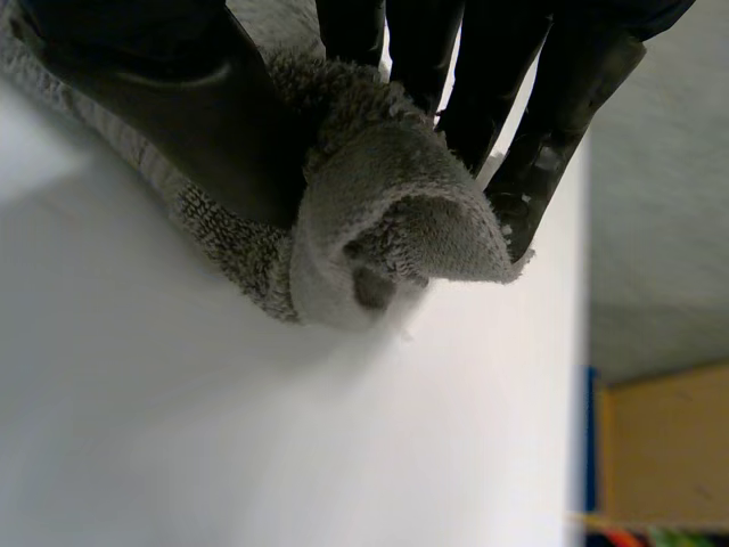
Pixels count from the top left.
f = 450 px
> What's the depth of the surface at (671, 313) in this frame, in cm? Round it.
79 cm.
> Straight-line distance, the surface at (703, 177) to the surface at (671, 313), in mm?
269 mm.
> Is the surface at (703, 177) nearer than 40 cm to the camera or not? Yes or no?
No.
